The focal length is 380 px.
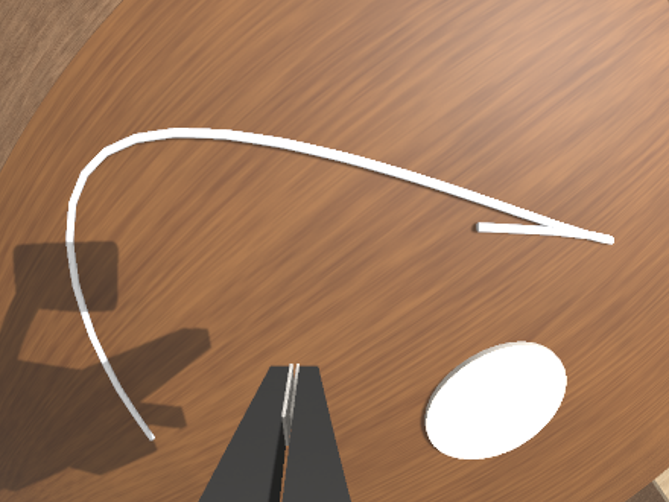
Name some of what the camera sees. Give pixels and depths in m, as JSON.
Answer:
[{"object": "coaster", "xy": [496, 400], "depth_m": 0.194}]

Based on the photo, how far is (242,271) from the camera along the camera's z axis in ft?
0.560

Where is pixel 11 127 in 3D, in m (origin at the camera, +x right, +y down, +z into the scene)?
(-1.179, -0.464, 0.984)

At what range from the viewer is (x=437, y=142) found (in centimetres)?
15.2

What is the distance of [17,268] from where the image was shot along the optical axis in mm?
169

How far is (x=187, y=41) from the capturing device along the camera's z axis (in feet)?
0.448

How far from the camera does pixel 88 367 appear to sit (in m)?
0.191

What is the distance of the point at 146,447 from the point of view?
21.3 centimetres

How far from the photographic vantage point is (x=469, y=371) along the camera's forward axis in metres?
0.187

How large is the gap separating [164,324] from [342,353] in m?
0.093

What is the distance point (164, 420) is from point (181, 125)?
0.565ft

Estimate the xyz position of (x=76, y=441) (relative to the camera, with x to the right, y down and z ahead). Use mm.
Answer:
(-196, 142, 215)

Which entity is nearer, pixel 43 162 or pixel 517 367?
pixel 43 162

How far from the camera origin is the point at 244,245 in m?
0.167

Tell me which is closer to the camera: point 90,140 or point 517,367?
point 90,140

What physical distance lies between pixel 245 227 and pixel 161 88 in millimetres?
73

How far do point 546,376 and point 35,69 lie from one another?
1.544m
